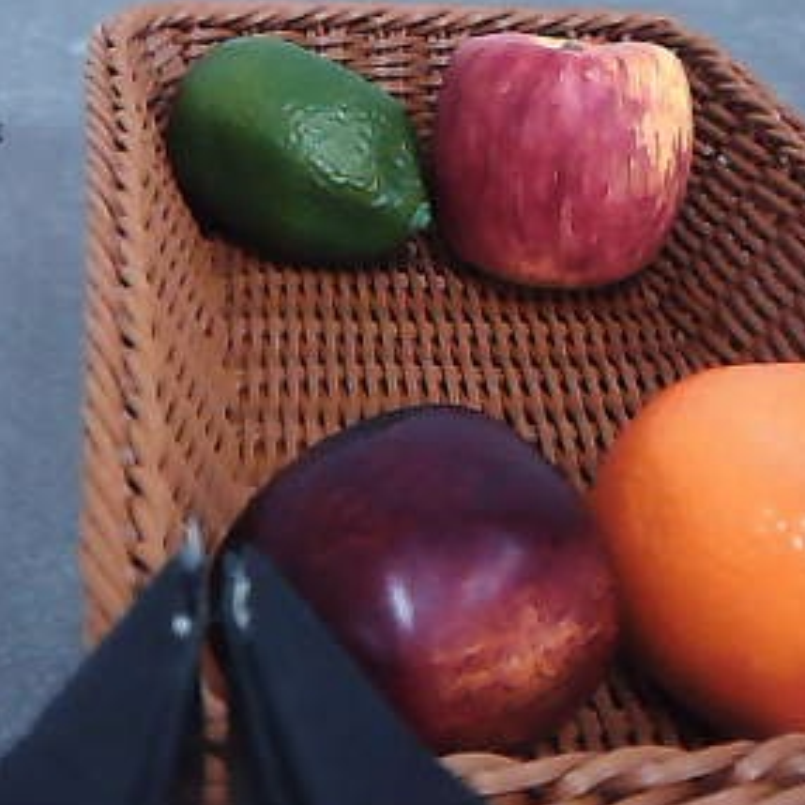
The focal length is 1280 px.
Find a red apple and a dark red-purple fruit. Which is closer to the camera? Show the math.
Red apple: at (558, 159), depth ≈ 33.2 cm
Dark red-purple fruit: at (432, 569), depth ≈ 19.9 cm
Depths: 19.9 < 33.2
Closer to the camera: dark red-purple fruit
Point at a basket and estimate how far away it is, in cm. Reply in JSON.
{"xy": [139, 316], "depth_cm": 25.3}
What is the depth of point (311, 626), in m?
0.11
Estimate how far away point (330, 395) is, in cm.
32.7
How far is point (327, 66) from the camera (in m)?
0.37
